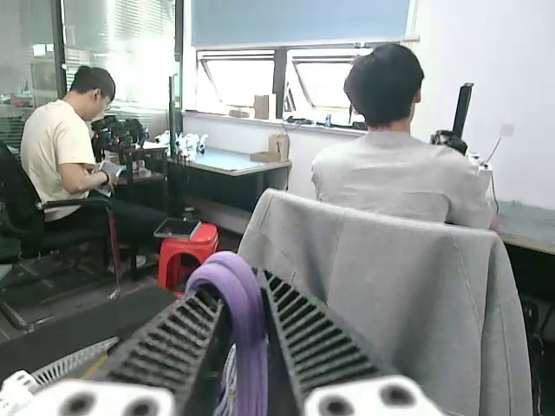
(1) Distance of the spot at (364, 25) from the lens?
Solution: Roughly 2.26 metres
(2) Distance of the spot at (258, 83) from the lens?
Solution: Roughly 2.91 metres
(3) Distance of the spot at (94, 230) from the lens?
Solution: Roughly 1.97 metres
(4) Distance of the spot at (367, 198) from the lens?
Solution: Roughly 0.92 metres
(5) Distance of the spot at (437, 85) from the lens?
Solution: Roughly 2.06 metres
